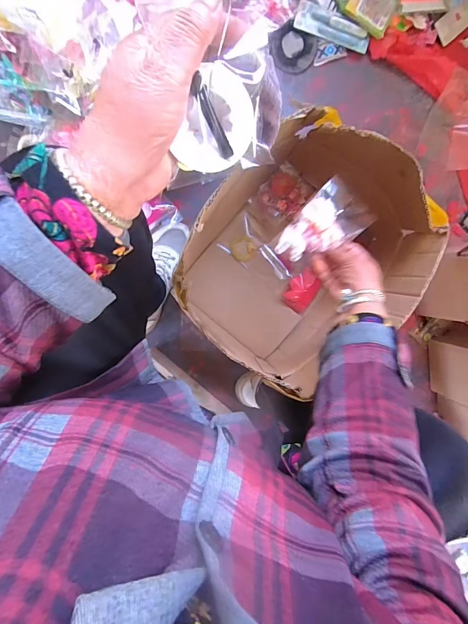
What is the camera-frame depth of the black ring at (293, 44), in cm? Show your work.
Edge pixels: (291, 19), (291, 74)
True span parallel to the image plane ≈ 11.4 cm
Span in pixels = 74 − 19 = 55 px
Focal length ≈ 340 px
Depth = focal length × true span / span in pixels = 340 × 11.4 / 55 = 70.5 cm
